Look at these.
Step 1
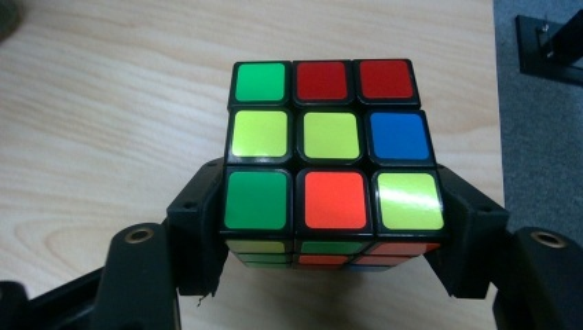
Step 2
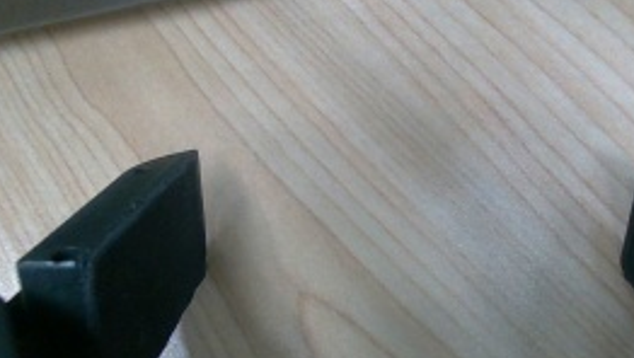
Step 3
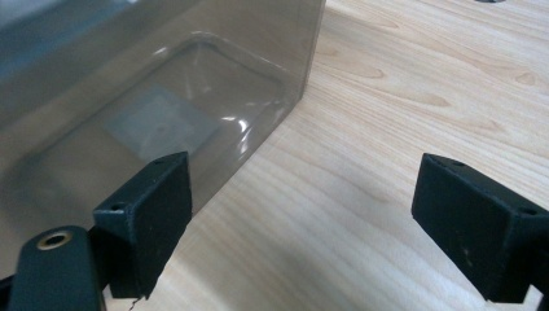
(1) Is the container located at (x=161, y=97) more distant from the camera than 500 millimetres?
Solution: No.
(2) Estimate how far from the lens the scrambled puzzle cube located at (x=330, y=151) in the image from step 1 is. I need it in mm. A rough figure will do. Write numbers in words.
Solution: Seventy-five millimetres.
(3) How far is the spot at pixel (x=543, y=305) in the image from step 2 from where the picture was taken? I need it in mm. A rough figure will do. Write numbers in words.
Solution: Ninety-five millimetres.
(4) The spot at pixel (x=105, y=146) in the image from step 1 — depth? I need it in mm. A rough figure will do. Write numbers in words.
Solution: One hundred forty-nine millimetres.
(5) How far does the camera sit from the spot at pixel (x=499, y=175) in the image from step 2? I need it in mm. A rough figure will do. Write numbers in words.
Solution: One hundred seven millimetres.
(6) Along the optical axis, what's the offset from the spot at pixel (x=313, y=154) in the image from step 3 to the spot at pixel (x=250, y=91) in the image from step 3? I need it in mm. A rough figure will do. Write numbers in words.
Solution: Thirty-one millimetres.
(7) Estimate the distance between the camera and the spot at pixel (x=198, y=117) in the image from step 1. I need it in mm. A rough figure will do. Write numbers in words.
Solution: One hundred fifty-nine millimetres.
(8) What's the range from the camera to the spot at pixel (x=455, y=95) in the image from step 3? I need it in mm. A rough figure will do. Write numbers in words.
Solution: Two hundred five millimetres.
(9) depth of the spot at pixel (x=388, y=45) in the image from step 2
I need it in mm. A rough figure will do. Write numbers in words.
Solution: One hundred twenty-three millimetres.
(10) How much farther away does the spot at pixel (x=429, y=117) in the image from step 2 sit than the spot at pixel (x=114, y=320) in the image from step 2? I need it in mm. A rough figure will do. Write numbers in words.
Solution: Forty-seven millimetres.
